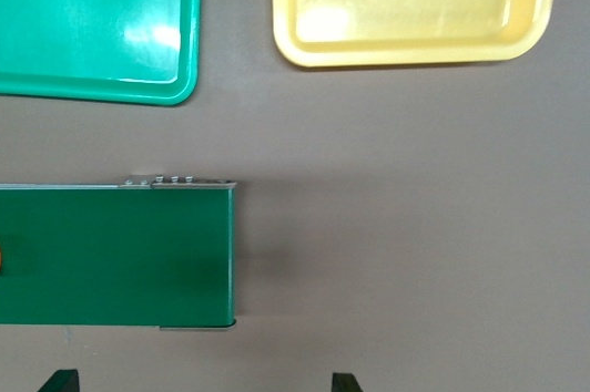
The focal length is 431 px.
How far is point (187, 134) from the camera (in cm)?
47.1
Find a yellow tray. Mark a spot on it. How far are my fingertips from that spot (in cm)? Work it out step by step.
Where the fingertips would meet: pixel (209, 383), depth ≈ 16.4 cm
Yellow tray: pixel (413, 10), depth ≈ 43.2 cm
Ahead = object depth - fingertip depth = 43.2 - 16.4 = 26.8 cm
Right of the fingertips ≈ 18.9 cm
Down from the fingertips ≈ -28.1 cm
Total distance = sqrt(ahead^2 + right^2 + down^2) = sqrt(26.8^2 + 18.9^2 + (-28.1)^2) = 43.2 cm
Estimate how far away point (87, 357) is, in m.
0.55
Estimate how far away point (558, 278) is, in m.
0.51
